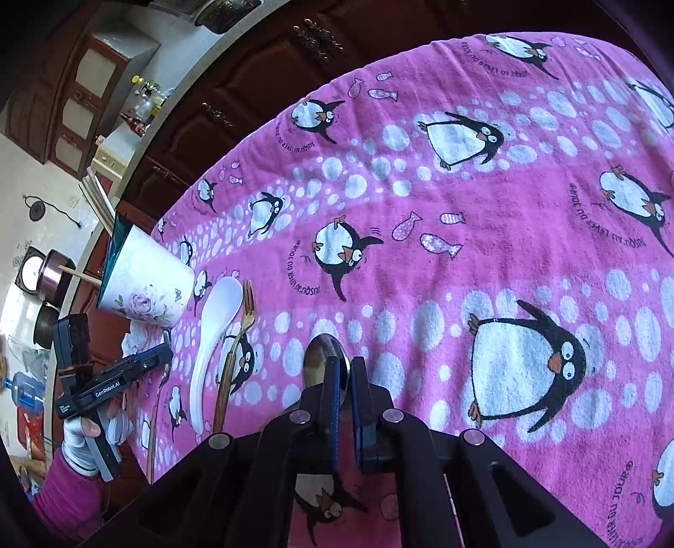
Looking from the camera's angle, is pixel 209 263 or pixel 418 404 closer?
pixel 418 404

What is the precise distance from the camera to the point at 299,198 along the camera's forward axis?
8.49 inches

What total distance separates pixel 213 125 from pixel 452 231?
951 millimetres

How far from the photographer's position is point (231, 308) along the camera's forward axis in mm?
211

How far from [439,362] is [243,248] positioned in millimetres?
212

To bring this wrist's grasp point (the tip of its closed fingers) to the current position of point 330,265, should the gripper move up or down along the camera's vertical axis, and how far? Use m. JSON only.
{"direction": "up", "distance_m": 0.058}

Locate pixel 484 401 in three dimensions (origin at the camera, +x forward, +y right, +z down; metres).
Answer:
(0.085, 0.057, 0.040)

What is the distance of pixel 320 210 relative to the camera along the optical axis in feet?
0.625

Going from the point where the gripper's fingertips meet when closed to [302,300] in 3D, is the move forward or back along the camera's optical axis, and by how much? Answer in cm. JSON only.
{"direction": "forward", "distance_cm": 3.7}

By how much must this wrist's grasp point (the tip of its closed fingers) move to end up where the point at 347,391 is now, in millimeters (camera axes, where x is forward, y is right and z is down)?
(-10, 2, 7)

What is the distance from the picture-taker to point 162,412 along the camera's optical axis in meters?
0.232

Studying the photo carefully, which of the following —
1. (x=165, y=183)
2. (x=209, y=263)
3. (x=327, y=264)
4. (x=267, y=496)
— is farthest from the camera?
(x=165, y=183)

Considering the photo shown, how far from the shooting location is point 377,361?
0.119 m

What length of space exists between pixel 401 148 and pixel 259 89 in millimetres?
752

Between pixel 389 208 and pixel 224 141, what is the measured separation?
3.013ft

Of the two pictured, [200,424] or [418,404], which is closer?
[418,404]

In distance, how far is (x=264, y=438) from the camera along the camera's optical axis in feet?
0.223

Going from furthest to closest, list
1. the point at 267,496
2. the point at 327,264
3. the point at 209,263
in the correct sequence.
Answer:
the point at 209,263 > the point at 327,264 > the point at 267,496

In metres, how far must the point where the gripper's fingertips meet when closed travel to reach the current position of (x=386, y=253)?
0.069

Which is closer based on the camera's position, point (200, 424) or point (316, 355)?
point (316, 355)

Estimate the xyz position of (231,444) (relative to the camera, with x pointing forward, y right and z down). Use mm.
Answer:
(66, -33, 44)

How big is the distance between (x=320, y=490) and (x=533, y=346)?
0.390 feet

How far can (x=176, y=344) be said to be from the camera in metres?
0.265

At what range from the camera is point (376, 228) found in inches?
6.06

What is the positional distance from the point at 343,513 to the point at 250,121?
0.979m

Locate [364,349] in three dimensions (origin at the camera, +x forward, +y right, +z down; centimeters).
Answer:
(12.6, 1.2, 2.4)

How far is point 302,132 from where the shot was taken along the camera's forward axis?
20.2 centimetres
